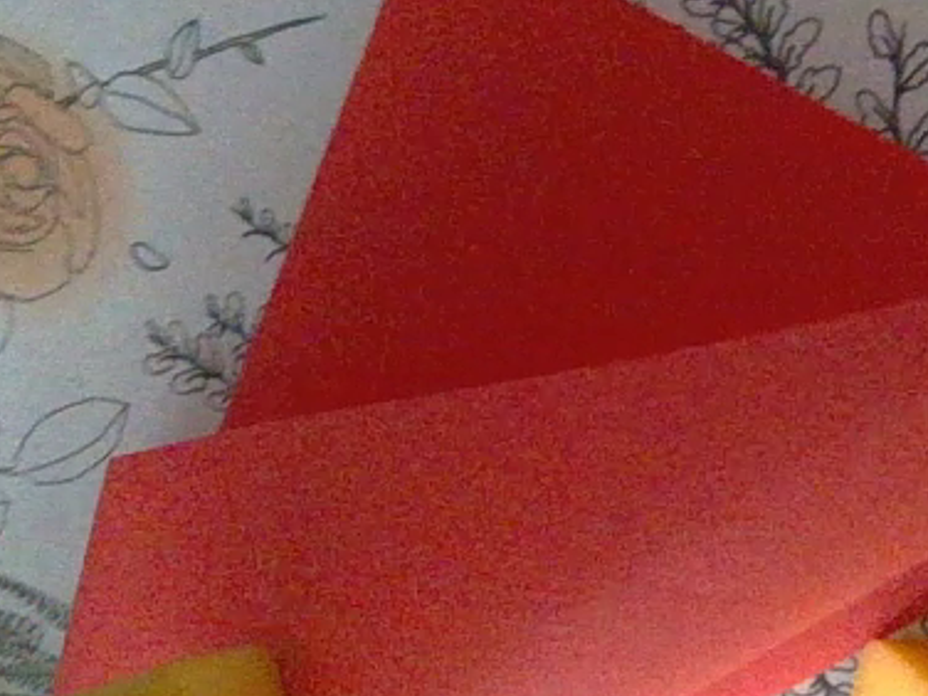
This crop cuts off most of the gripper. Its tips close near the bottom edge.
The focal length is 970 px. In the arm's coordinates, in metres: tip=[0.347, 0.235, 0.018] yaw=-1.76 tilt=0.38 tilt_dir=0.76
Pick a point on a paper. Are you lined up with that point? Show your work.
Paper: pixel (494, 551)
Where the gripper would land: (577, 689)
Error right in the picture ≈ -0.007 m
Error up in the picture ≈ 0.015 m
Picture right, in the arm's axes = (cos(yaw), sin(yaw)) = (cos(-1.76), sin(-1.76)) = (-0.188, -0.982)
Picture up, in the arm's axes = (-sin(yaw), cos(yaw)) = (0.982, -0.188)
Move = error right × picture right + error up × picture up = -0.007 × (-0.188, -0.982) + 0.015 × (0.982, -0.188) = (0.016, 0.004) m
New position = tip + move = (0.347, 0.235) + (0.016, 0.004) = (0.363, 0.239) m
Length of the move = √(0.016² + 0.004²) = 0.016 m
Lined up (within 0.02 m)? 0.016 < 0.02, so yes
